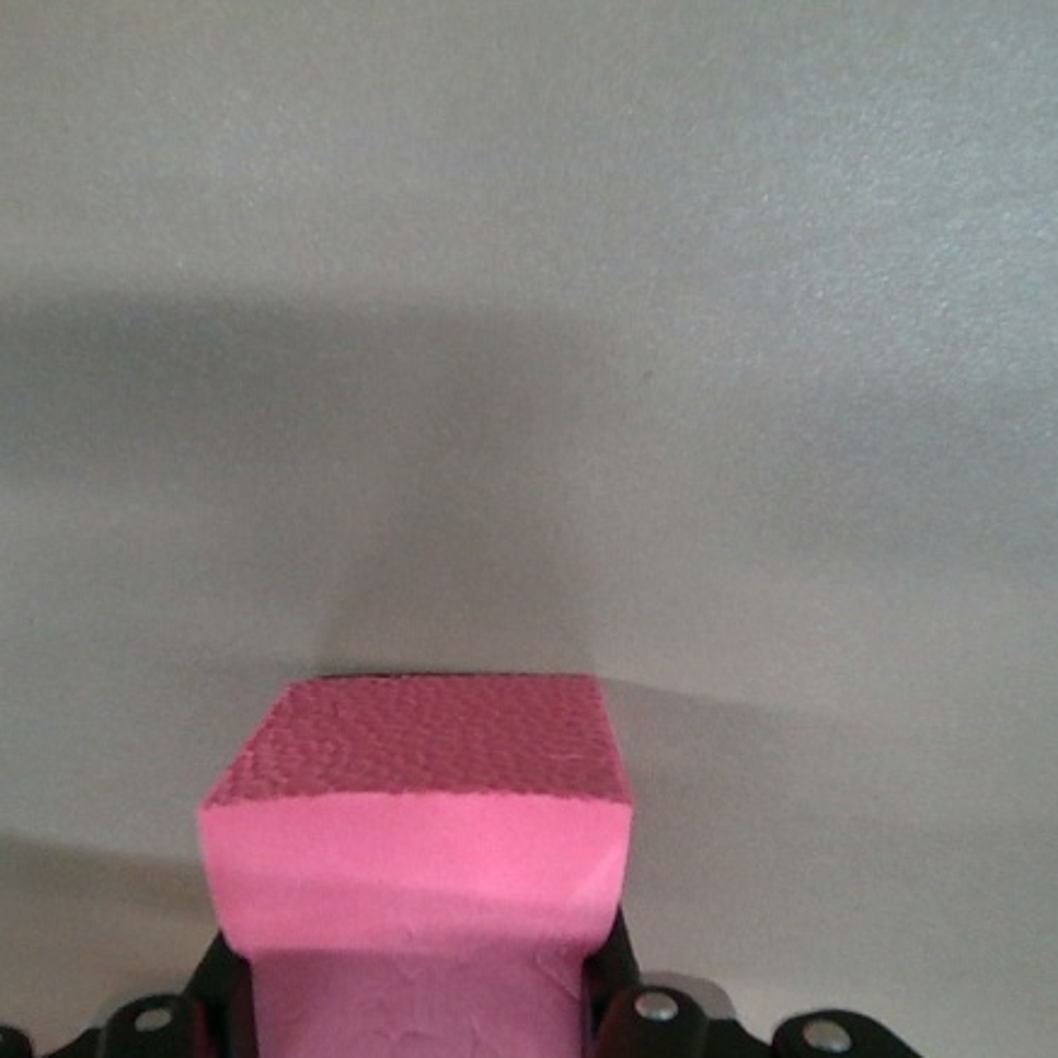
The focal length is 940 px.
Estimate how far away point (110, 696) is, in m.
0.192
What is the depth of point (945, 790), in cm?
17.9
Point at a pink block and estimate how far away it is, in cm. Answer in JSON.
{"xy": [417, 836], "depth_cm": 12.9}
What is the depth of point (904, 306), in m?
0.156
